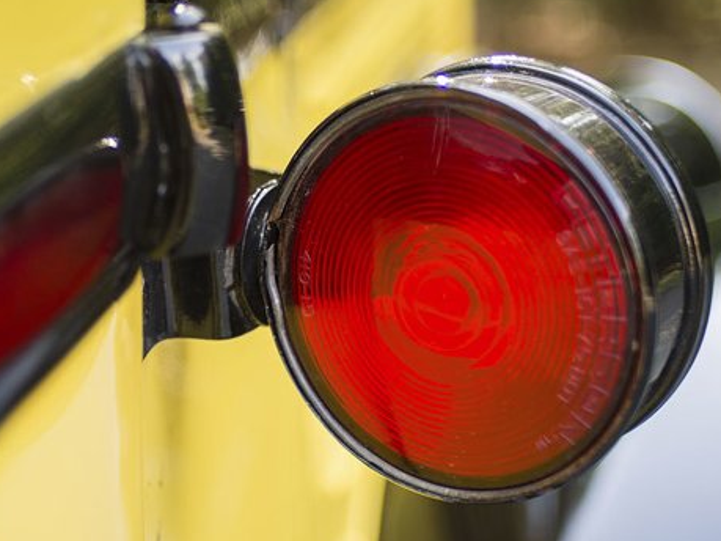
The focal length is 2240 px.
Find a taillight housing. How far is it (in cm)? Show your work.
Location: (481, 276)
Endpoints: (264, 301), (706, 249)
Apparent span = sqrt((706 - 264)**2 + (301 - 249)**2) = 445 px
Real span ~ 11.3 cm
Distance = focal length * real span / apparent span = 2240 * 11.3 / 445 = 56.9 cm
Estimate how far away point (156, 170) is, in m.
0.554
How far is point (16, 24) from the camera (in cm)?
52.3
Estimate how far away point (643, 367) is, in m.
0.549
